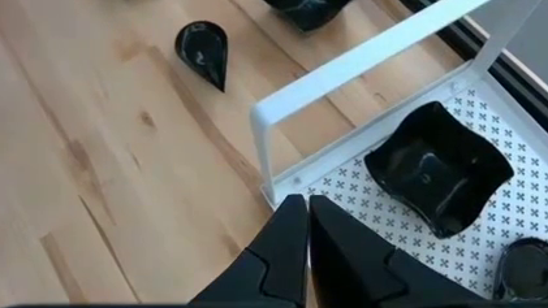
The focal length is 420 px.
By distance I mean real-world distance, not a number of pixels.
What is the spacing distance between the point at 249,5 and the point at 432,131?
0.224 metres

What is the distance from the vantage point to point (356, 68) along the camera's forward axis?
22.2 cm

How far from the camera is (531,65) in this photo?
1376 mm

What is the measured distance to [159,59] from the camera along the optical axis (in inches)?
16.30

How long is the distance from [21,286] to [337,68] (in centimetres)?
30.2

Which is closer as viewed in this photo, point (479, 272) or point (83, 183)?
point (479, 272)

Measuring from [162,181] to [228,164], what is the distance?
0.059m

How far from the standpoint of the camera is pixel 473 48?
15.20 inches

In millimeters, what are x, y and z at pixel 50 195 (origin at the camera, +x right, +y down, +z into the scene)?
(-193, 36, 366)

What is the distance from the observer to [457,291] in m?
0.061

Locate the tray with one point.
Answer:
(421,18)

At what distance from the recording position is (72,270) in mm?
341

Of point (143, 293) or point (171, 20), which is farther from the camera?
point (171, 20)

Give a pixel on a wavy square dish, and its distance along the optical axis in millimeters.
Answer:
[436, 168], 354 millimeters

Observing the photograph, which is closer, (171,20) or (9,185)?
(9,185)

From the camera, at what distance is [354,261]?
0.230ft

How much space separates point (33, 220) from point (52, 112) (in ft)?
0.337

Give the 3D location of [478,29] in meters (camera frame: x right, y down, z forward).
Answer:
(0.194, -0.119, 0.399)

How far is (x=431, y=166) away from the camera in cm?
35.5
